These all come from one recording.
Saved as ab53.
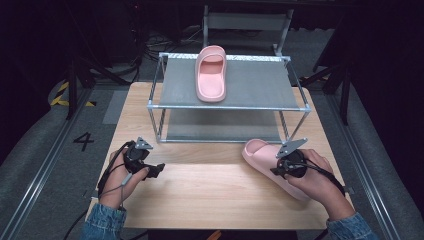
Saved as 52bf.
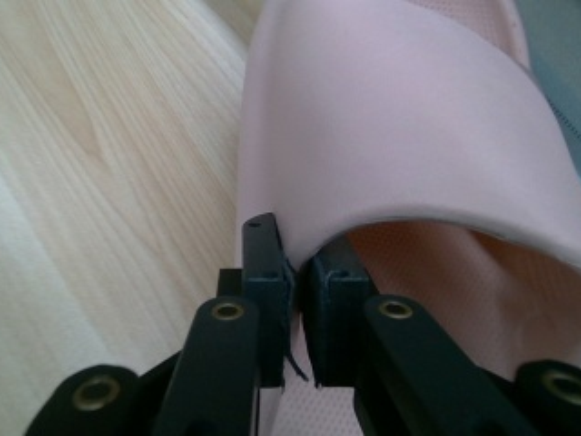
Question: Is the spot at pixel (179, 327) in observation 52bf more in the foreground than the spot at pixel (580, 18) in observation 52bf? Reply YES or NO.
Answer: YES.

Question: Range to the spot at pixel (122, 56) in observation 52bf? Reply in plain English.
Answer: The spot at pixel (122, 56) in observation 52bf sits 177 millimeters from the camera.

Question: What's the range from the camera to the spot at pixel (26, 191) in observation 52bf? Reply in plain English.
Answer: The spot at pixel (26, 191) in observation 52bf sits 159 millimeters from the camera.

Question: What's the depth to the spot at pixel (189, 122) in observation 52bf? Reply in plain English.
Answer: Measured from the camera, the spot at pixel (189, 122) in observation 52bf is 176 millimeters away.

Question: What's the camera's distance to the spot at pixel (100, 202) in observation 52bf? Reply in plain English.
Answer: The depth of the spot at pixel (100, 202) in observation 52bf is 163 millimeters.

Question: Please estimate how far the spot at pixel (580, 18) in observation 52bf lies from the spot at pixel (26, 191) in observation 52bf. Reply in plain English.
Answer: The spot at pixel (580, 18) in observation 52bf and the spot at pixel (26, 191) in observation 52bf sit about 284 millimeters from each other.

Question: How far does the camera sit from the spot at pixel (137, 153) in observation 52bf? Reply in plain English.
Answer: The spot at pixel (137, 153) in observation 52bf sits 169 millimeters from the camera.

